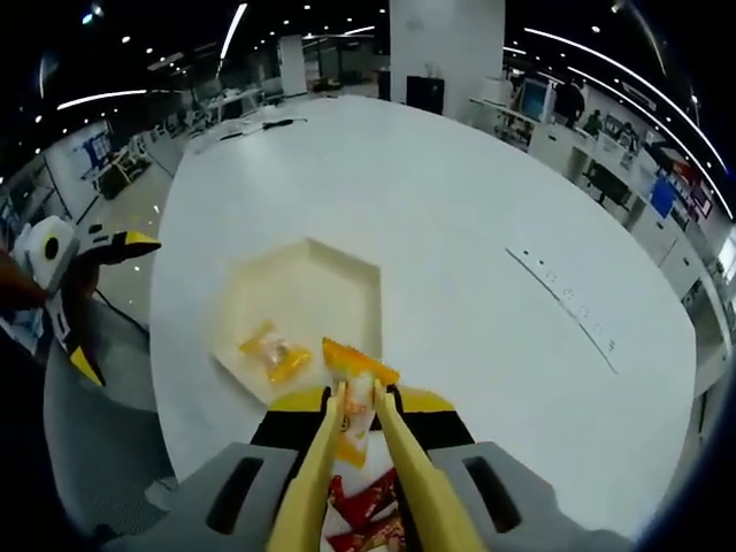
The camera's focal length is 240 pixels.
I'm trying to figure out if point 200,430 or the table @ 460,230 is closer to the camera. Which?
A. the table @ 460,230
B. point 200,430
B
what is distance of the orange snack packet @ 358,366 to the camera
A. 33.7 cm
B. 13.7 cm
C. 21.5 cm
B
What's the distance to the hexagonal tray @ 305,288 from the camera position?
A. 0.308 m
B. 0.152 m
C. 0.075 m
A
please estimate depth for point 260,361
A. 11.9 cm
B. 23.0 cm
B
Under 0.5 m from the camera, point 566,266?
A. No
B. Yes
B
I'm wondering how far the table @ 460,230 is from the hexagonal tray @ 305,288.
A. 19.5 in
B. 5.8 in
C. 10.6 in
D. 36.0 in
C
